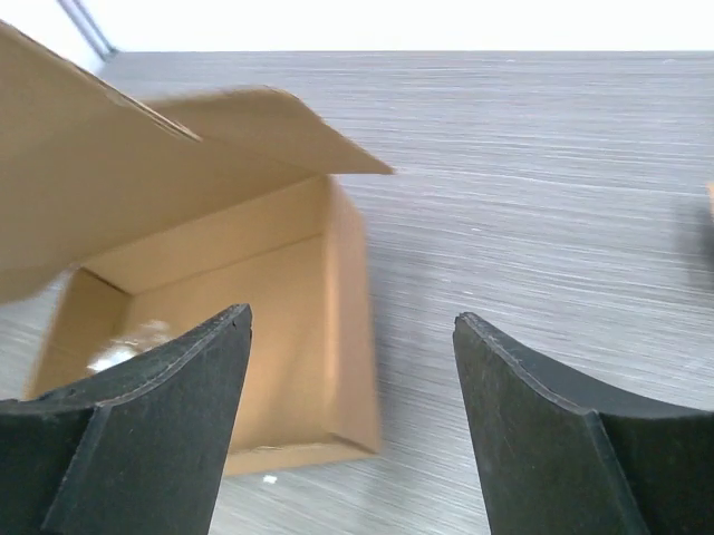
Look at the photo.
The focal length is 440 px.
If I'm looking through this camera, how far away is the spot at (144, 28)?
72.4 centimetres.
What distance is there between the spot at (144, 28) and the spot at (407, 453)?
78.3 centimetres.
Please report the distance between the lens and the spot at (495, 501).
10.7 centimetres.
